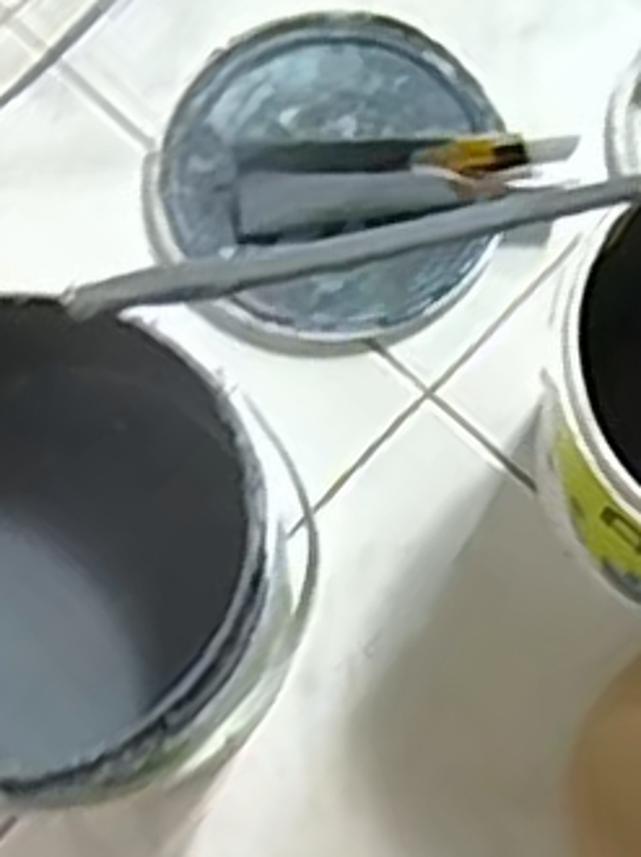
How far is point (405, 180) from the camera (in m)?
0.79
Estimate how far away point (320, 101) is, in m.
0.80
